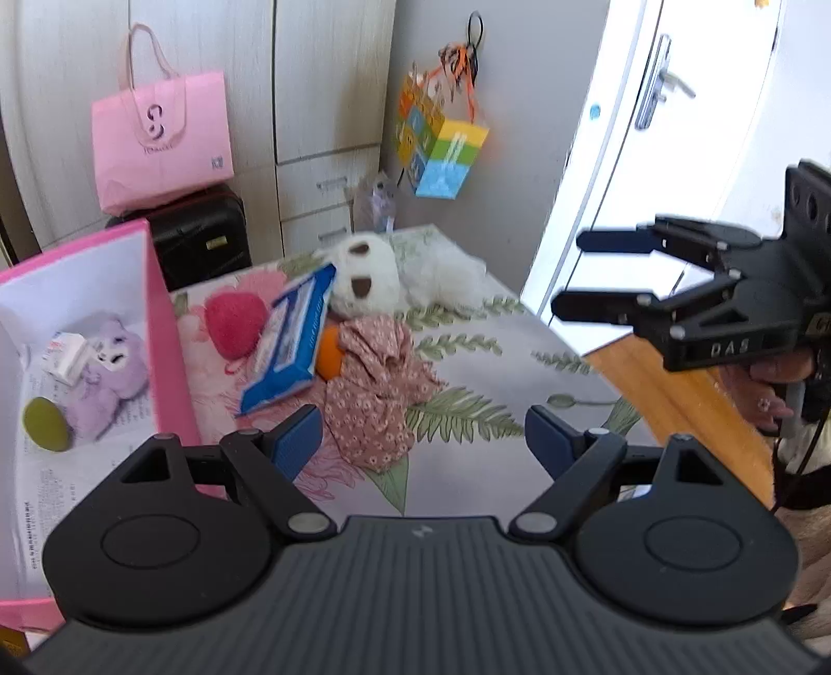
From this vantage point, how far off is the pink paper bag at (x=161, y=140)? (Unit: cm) 60.5 cm.
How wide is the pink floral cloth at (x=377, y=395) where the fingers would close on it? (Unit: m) Somewhere near 0.071 m.
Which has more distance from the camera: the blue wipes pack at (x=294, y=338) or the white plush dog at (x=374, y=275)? I'd go with the white plush dog.
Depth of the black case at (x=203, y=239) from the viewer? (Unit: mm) The black case at (x=203, y=239) sits about 711 mm away.
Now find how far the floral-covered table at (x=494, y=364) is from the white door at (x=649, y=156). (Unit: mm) About 674 mm, straight-line.
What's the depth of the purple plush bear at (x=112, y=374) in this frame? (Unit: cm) I'd estimate 23.3 cm.
